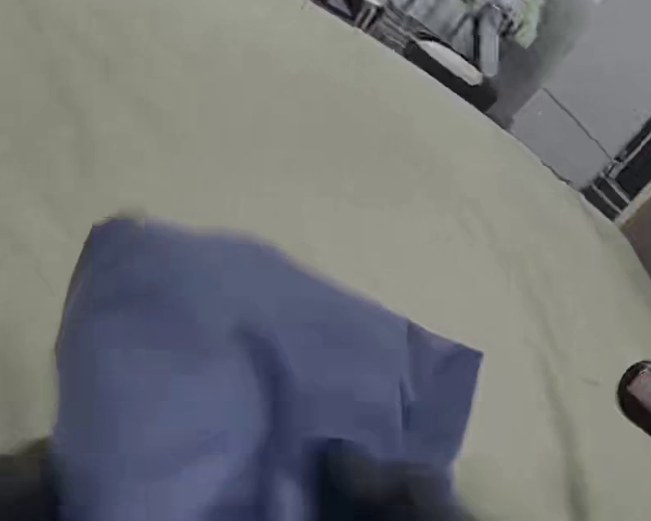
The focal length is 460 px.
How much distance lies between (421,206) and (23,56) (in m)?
0.366

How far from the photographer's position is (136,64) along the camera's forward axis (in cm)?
33.0

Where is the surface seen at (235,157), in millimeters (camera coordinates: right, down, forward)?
(-62, -73, 318)

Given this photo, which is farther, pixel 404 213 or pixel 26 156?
pixel 404 213

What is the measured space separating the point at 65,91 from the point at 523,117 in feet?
11.772

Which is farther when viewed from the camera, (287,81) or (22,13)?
(287,81)

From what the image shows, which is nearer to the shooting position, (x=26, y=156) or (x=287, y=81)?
(x=26, y=156)

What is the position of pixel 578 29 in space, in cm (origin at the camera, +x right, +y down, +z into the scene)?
(197.3, -161.5, 292.6)

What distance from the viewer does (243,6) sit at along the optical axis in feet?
1.939

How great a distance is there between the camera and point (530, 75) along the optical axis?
3.289m

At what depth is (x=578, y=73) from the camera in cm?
303.2

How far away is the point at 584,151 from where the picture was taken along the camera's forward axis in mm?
3424

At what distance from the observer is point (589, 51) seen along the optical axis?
292.6 cm

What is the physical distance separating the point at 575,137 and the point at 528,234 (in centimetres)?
335.7

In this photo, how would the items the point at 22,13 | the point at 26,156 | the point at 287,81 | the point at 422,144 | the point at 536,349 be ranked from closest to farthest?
the point at 26,156 < the point at 22,13 < the point at 536,349 < the point at 287,81 < the point at 422,144

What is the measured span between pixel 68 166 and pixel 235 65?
0.828 ft

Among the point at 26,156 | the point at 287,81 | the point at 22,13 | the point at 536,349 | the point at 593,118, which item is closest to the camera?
the point at 26,156

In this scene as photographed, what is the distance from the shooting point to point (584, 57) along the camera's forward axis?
2952 millimetres

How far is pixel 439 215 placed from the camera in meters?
0.457

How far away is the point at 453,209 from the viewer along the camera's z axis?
0.495 m

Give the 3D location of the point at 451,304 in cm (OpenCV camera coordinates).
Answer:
(9.9, 3.3, 35.8)

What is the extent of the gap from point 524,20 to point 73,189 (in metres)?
4.027

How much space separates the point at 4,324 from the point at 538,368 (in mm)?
399
